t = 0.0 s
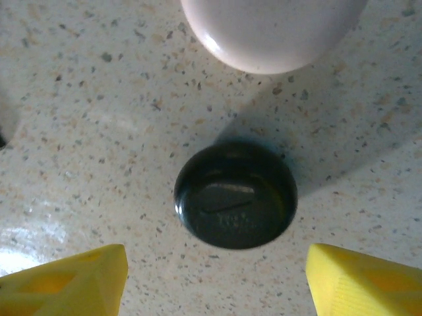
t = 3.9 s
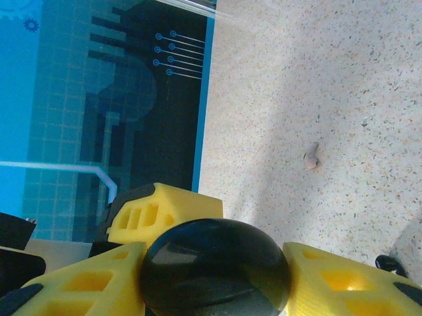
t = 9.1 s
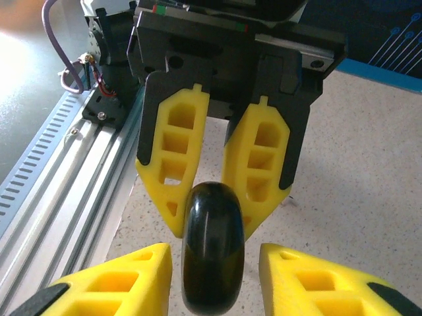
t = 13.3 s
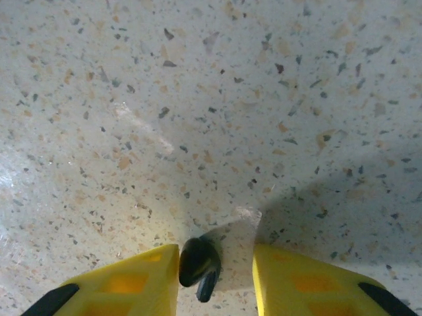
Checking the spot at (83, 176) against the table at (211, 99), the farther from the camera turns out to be the spot at (83, 176).
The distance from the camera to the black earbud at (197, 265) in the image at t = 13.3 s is 86mm.
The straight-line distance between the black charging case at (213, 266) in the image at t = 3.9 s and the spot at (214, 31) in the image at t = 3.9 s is 713mm.
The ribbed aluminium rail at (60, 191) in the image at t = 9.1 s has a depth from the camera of 367mm.
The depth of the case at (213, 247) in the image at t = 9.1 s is 79mm.
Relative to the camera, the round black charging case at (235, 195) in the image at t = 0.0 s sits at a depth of 94mm.
